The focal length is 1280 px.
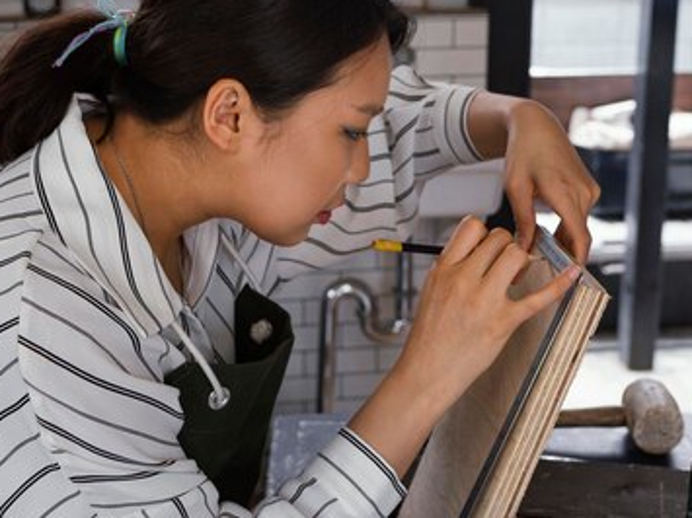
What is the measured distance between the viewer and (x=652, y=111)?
4783 mm

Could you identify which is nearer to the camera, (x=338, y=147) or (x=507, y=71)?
(x=338, y=147)

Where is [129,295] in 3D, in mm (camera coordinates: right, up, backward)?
(-227, -38, -1340)

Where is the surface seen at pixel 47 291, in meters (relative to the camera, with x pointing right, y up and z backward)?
(-0.28, -0.03, -1.22)

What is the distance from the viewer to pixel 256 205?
57.1 inches

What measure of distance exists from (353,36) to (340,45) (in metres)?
0.03

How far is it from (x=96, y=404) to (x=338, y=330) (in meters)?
2.74

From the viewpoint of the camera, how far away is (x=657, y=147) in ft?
15.8

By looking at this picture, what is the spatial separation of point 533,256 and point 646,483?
430 millimetres

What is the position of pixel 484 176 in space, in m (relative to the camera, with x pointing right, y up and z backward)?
(0.38, 0.23, -3.55)

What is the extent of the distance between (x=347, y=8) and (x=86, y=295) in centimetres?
43

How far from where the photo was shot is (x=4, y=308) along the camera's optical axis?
46.9 inches

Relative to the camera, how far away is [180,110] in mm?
1403

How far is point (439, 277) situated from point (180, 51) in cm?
37

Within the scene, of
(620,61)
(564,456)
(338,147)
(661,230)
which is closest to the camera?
(338,147)

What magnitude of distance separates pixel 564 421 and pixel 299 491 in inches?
28.8

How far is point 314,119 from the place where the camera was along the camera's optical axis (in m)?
1.38

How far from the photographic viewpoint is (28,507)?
116cm

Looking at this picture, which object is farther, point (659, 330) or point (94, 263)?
point (659, 330)

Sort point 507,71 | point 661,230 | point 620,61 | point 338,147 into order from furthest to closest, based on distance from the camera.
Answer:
point 620,61 → point 661,230 → point 507,71 → point 338,147

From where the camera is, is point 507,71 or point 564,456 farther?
point 507,71

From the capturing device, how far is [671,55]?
470cm

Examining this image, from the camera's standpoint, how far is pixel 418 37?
371 cm
